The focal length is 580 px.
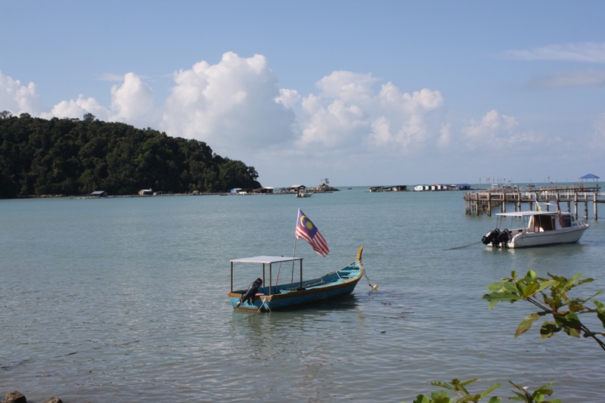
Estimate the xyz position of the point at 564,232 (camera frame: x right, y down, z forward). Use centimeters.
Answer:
(1771, 210, 3916)

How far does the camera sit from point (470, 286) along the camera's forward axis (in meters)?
24.9

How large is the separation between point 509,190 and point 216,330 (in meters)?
66.9

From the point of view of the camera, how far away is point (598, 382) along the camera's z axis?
12969 mm

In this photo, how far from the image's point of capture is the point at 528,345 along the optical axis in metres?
15.7

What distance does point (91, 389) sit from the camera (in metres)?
13.5

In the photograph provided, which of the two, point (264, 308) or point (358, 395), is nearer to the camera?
point (358, 395)

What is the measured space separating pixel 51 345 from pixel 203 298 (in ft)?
24.8

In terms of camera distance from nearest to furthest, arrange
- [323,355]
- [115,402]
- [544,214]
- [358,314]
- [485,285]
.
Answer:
[115,402] → [323,355] → [358,314] → [485,285] → [544,214]

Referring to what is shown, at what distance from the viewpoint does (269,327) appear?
1886cm

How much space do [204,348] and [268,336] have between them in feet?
7.34

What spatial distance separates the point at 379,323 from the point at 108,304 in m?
11.1

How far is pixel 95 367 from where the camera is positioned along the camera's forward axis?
15000 millimetres

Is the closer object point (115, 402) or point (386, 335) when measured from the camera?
point (115, 402)

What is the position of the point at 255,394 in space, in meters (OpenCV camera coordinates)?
(-1.06, 4.32, 12.97)

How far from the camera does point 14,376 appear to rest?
14.4 meters

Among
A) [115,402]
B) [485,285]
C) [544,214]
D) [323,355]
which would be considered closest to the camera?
[115,402]

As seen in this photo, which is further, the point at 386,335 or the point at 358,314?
the point at 358,314

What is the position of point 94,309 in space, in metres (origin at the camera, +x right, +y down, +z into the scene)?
(-7.94, 4.12, 22.08)

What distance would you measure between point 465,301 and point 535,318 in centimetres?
1850

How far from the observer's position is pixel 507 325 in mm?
17781

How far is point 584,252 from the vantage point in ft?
118

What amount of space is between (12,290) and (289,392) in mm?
18694
